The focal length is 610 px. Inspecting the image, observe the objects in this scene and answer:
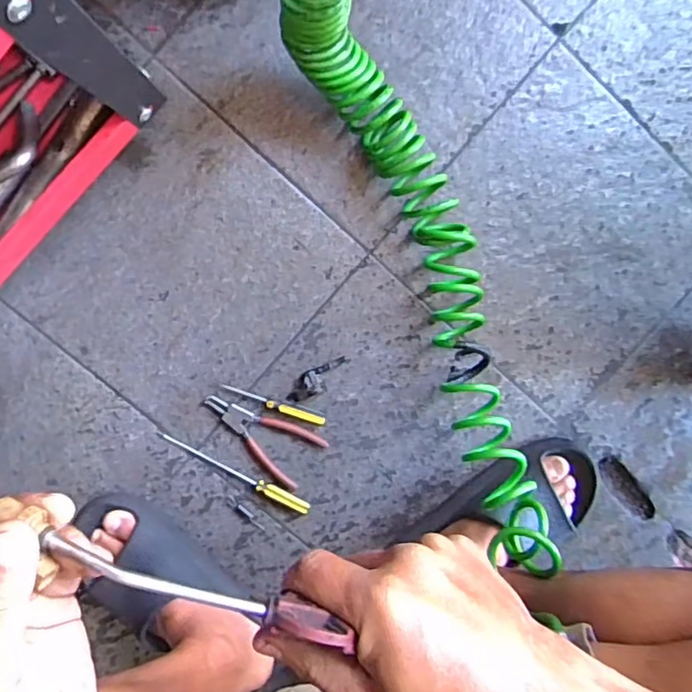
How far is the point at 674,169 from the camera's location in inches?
26.04

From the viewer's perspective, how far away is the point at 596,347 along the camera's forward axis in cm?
68.4

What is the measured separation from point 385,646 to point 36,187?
0.492 metres

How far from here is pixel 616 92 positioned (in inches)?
25.38

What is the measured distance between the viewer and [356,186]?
0.644m

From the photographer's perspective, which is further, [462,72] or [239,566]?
[239,566]

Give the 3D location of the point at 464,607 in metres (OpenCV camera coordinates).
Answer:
(0.053, 0.116, 0.269)

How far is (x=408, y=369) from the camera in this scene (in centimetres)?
67.5

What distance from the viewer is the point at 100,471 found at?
0.674m

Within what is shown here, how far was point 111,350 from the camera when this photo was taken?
0.656m

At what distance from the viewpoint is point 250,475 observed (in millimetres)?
679

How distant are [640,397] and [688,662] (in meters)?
0.363

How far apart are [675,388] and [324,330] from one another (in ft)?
1.327

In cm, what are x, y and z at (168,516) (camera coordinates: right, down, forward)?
(-19.9, 19.1, 68.1)

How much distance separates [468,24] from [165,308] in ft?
1.425

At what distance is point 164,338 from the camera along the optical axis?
659 mm

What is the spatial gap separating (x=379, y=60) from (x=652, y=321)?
0.410 m

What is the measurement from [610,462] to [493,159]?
0.369 metres

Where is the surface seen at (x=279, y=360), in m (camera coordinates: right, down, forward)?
(-0.073, 0.016, 0.668)
